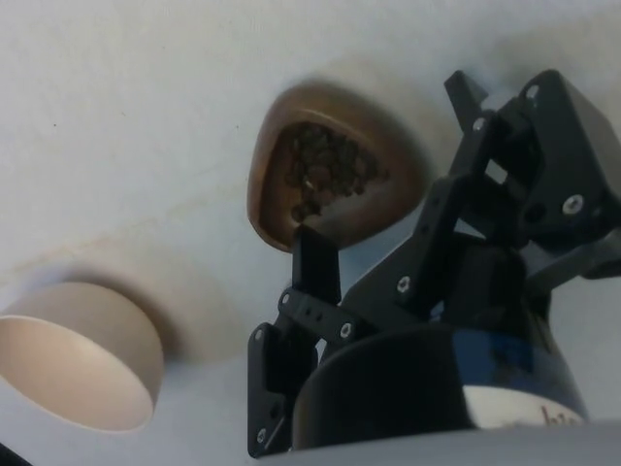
For this image, determine the depth of the point at [286, 250]. I need it in inches. Number only. Answer: 12.0
From this vantage point, how far off is the point at [484, 200], in inches? Number only. Answer: 6.7
If you stretched a string from the point at [225, 252] straight to the point at [20, 265], how long would it be, in inches? Number only. Answer: 6.3
Which sits further from the lens, the point at [116, 338] or the point at [20, 265]? Answer: point at [20, 265]
Say the depth of the point at [584, 316]. I need it in inches. Number only. Answer: 11.8
Let me know the depth of the point at [225, 252]. I need it in inches. Number only. Answer: 13.4
For this image, determine the depth of the point at [448, 116]. I need it in inches. Number only. Answer: 9.7
